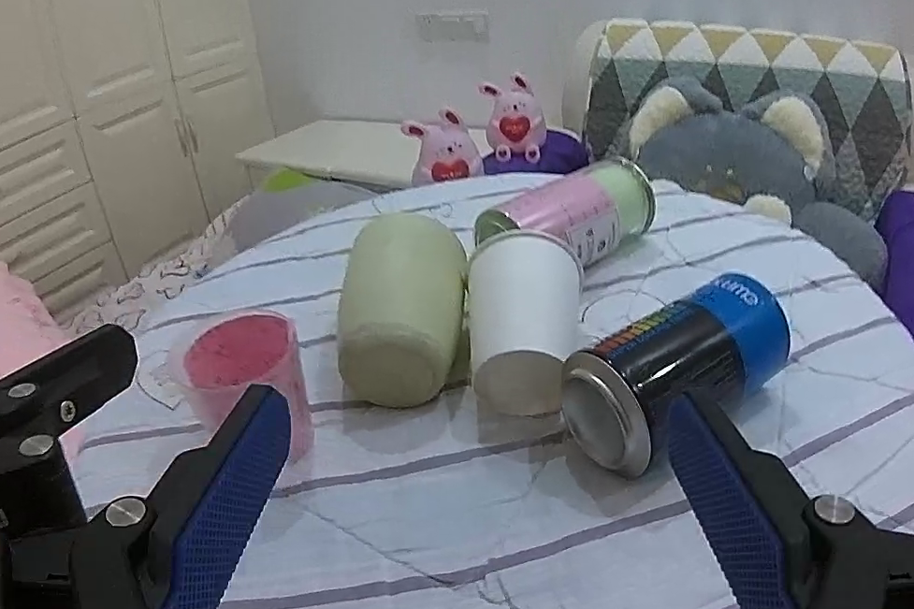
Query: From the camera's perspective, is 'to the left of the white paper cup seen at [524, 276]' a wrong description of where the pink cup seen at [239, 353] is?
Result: No
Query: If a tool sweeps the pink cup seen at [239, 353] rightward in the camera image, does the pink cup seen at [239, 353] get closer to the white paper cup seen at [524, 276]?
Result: Yes
